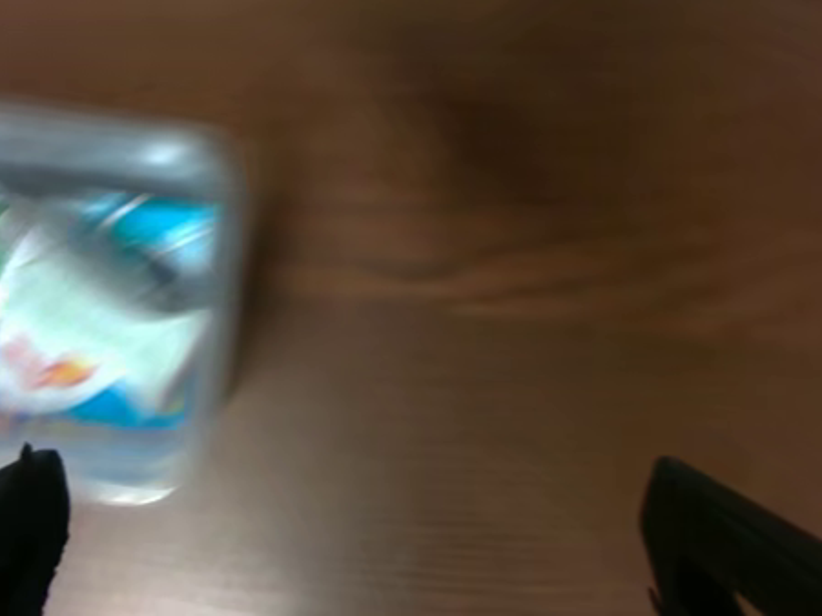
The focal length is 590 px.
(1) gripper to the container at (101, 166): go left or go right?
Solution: left
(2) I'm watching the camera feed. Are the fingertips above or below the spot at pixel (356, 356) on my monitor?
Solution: below
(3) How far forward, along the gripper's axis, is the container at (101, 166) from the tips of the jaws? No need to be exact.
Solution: 23 cm
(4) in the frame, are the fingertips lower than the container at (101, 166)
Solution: yes
